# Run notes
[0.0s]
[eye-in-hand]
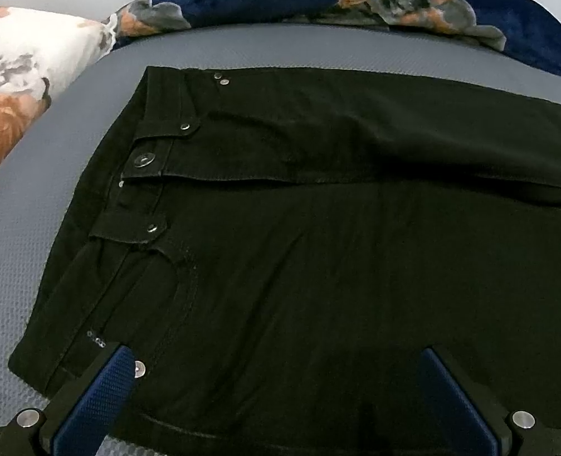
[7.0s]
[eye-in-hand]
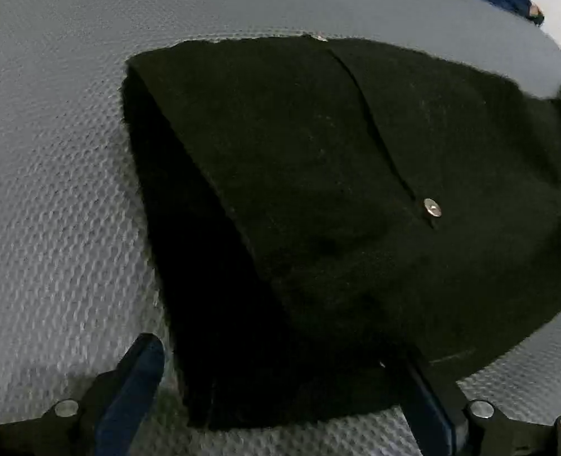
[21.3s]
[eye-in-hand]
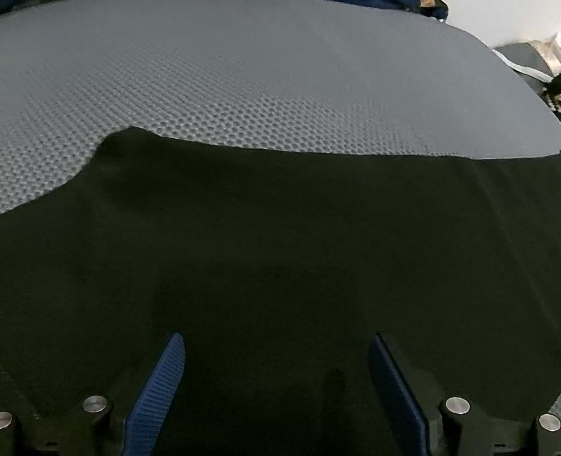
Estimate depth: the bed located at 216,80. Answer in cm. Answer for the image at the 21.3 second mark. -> about 24.6 centimeters
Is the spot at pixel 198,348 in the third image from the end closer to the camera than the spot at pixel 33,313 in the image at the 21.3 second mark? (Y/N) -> N
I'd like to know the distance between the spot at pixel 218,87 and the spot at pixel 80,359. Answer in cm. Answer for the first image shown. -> about 30.7 centimeters
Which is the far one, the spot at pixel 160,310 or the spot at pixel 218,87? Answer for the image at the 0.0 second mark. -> the spot at pixel 218,87
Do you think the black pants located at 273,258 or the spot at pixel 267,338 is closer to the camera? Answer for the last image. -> the spot at pixel 267,338
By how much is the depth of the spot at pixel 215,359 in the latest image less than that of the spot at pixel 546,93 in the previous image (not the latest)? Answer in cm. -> 25.1 centimeters
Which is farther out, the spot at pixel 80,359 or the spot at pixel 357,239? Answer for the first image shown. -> the spot at pixel 357,239
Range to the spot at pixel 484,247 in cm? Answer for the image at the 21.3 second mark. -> about 21.0 centimeters
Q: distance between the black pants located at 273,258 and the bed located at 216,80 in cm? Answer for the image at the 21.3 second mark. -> about 16.0 centimeters
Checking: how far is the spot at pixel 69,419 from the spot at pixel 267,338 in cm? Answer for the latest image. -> about 9.2 centimeters
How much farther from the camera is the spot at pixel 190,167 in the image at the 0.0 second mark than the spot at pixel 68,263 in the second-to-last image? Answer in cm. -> 12.9 centimeters
